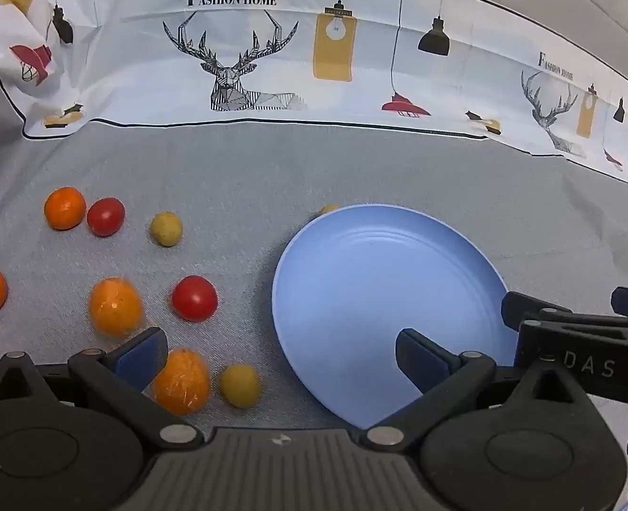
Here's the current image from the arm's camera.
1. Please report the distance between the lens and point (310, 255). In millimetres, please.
269 millimetres
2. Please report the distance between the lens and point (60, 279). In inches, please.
8.9 inches
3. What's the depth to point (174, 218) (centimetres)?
26.2 centimetres
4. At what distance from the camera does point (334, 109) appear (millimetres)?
443 millimetres
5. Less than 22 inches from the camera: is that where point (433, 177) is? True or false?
True
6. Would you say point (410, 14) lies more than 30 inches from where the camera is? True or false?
False
